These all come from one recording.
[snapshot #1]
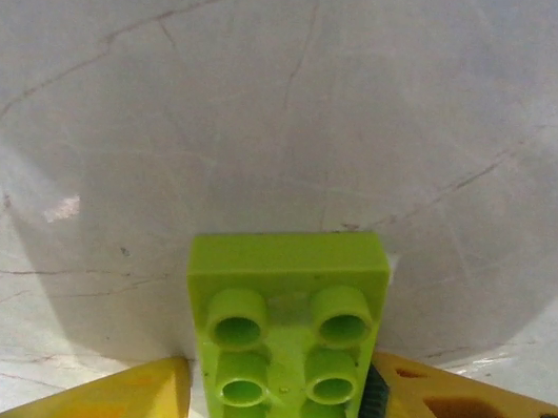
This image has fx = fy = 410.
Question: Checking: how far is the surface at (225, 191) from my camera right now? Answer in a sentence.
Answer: The surface at (225, 191) appears at a camera distance of 6.6 centimeters.

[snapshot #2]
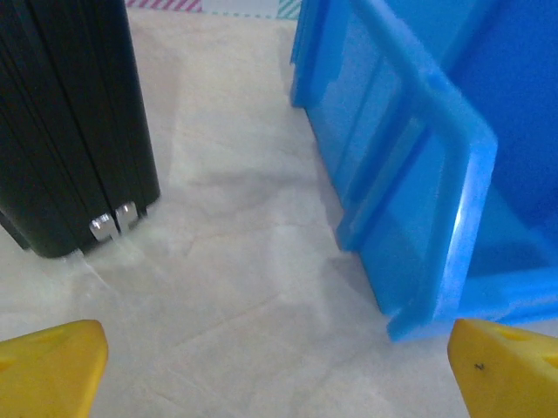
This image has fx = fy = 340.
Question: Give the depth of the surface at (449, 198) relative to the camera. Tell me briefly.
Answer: The depth of the surface at (449, 198) is 11.1 centimeters.

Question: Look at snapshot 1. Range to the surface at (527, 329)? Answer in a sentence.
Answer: The estimated depth of the surface at (527, 329) from the camera is 9.0 centimeters.

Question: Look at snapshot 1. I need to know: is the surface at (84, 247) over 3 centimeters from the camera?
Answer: yes

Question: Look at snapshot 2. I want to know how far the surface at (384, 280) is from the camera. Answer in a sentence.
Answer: The estimated depth of the surface at (384, 280) from the camera is 17.6 centimeters.

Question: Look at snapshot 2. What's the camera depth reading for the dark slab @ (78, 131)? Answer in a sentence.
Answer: By my estimate, the dark slab @ (78, 131) is 12.0 centimeters from the camera.

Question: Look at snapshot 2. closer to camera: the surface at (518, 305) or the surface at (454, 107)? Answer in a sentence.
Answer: Between the surface at (518, 305) and the surface at (454, 107), the lens is nearest to the surface at (454, 107).

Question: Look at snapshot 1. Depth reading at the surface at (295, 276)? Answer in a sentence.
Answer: The surface at (295, 276) appears at a camera distance of 6.4 centimeters.

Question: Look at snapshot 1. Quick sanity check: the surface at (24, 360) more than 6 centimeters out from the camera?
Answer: yes

